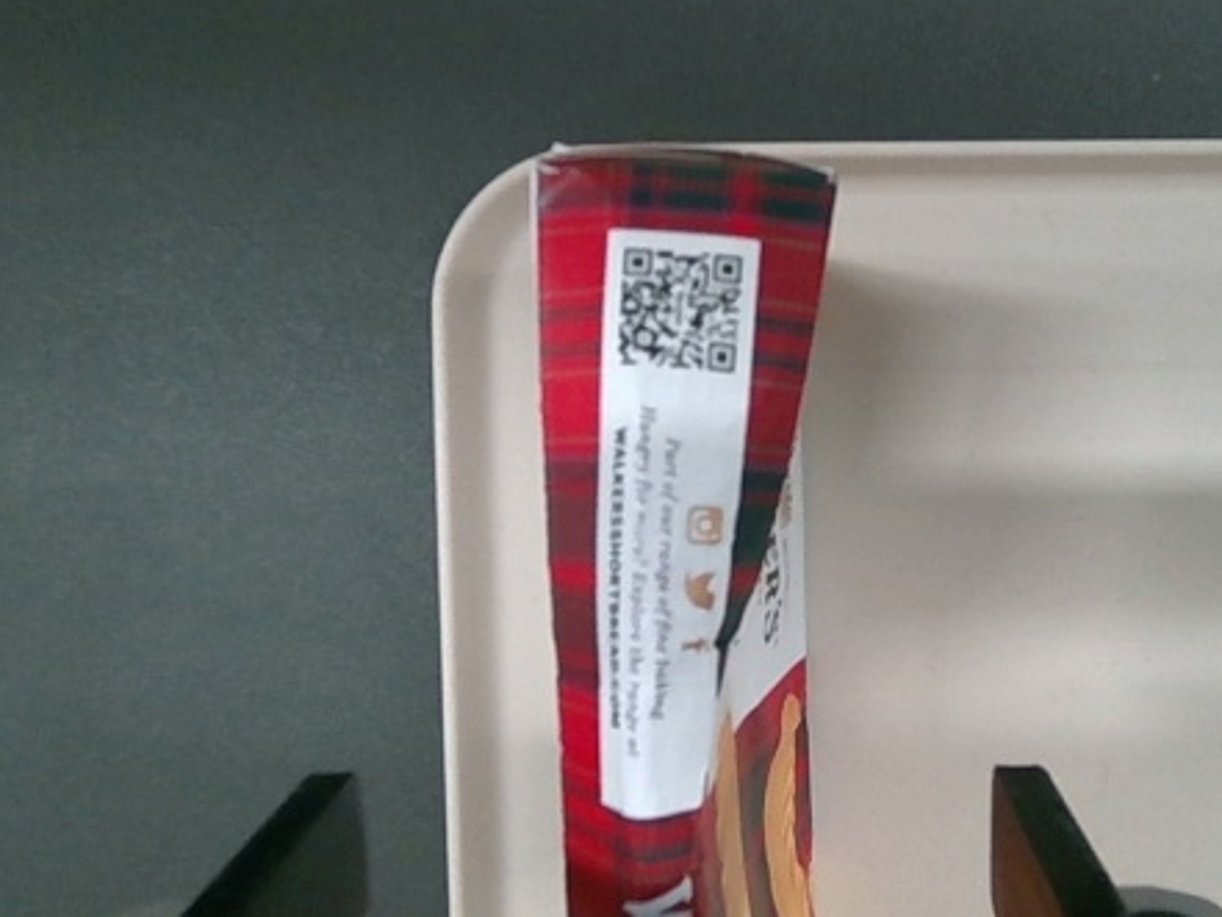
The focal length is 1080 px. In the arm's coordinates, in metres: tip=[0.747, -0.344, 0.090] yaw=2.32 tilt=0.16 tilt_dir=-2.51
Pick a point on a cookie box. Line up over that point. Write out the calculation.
Cookie box: at (677, 638)
Spot straight below the gripper: (670, 776)
Gap right in the image ≈ 0.004 m
Gap up in the image ≈ 0.032 m
Image right, in the arm's axes = (cos(yaw), sin(yaw)) = (cos(2.32), sin(2.32)) = (-0.681, 0.732)
Image up, in the arm's axes = (-sin(yaw), cos(yaw)) = (-0.732, -0.681)
Move = gap right × image right + gap up × image up = 0.004 × (-0.681, 0.732) + 0.032 × (-0.732, -0.681) = (-0.026, -0.019) m
Goal = tip + move = (0.747, -0.344) + (-0.026, -0.019) = (0.721, -0.363) m
Distance to move = √((-0.026)² + (-0.019)²) = 0.032 m
Lined up to begin with (within 0.02 m)? 0.032 ≥ 0.02, so no
